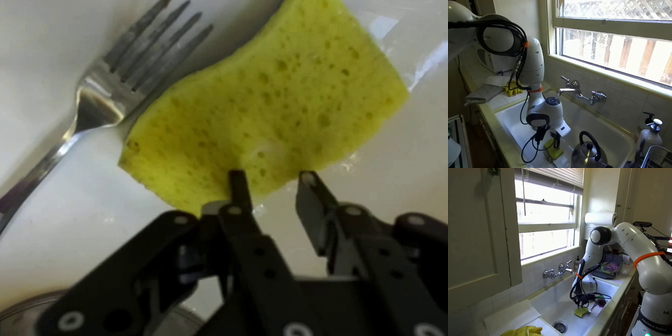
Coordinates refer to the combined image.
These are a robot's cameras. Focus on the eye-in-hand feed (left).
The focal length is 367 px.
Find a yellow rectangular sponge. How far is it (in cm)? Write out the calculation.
Pixel: (280, 91)
Endpoints: (166, 202), (365, 30)
Apparent size = sqrt((365 - 166)**2 + (202 - 30)**2) = 263 px
Real size ~ 11.3 cm
Depth = focal length * real size / apparent size = 367 * 11.3 / 263 = 15.8 cm
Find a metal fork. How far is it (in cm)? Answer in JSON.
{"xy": [97, 107], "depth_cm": 17.0}
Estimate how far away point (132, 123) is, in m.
0.178
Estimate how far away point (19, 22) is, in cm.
15.5
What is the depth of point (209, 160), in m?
0.167
